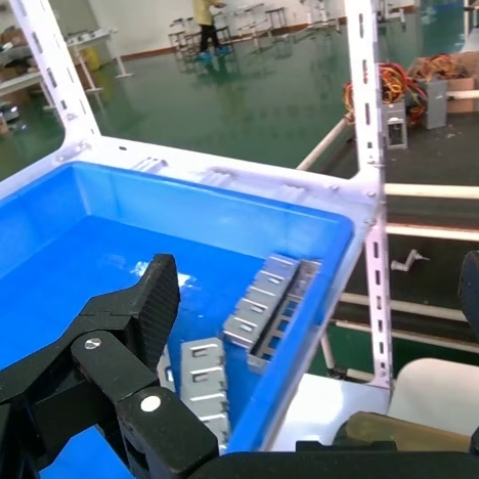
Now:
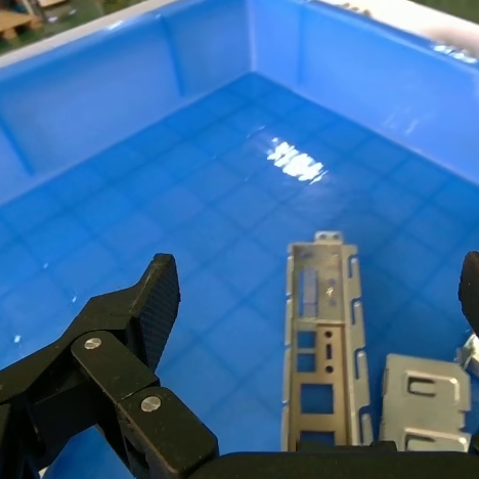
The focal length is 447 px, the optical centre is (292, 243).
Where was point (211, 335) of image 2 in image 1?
hidden
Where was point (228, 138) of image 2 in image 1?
[78, 260]
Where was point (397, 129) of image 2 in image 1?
[184, 231]
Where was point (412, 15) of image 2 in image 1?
[192, 158]
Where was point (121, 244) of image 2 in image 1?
[16, 337]
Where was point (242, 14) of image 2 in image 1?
[73, 183]
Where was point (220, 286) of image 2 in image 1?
hidden
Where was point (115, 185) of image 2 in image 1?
[4, 306]
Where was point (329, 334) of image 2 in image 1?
hidden
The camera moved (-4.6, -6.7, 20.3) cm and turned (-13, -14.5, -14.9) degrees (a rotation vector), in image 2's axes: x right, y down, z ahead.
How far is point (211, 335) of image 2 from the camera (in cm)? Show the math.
Match in image 1: hidden, so can't triangulate
Depth by eye ≈ 22.5 cm
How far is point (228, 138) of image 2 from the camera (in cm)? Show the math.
Match in image 1: (78, 260)
Lens distortion: small
Without the rotation = (78, 260) rotated by (13, 14.5, 14.9) degrees = (215, 122)
Shift in y = 122 - 138 = -16 px
Pixels from centre = 122 - 243 = -121 px
Depth = (focal length × move down - pixels from centre × move ahead) / shift = (447 × (-6.7) - (-121) × 20.3) / (-16) = (-2994.9 - (-2456.3)) / (-16) = -538.6 / (-16) = 33.7 cm
